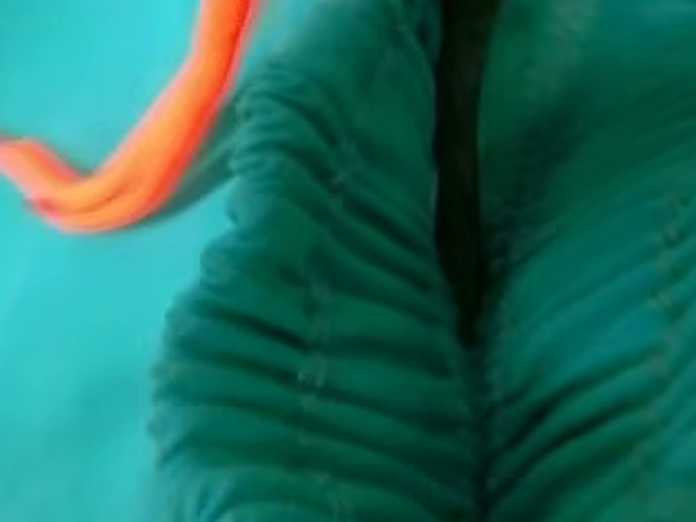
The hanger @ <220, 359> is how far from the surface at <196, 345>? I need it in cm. I can't answer that: there isn't a hanger in the photo.
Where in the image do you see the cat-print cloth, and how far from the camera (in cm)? No cat-print cloth in view, so I can't say.
